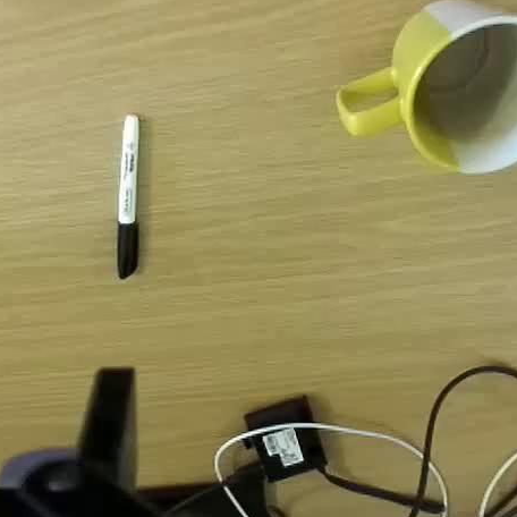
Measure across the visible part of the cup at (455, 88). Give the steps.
True size ≈ 9.4 cm
Opposite edges: (429, 160), (485, 7)
Size in the image = √((485 - 429)² + (160 - 7)²) = 163 px
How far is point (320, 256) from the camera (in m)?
0.686
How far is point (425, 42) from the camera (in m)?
0.512
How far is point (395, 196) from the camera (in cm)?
65.6
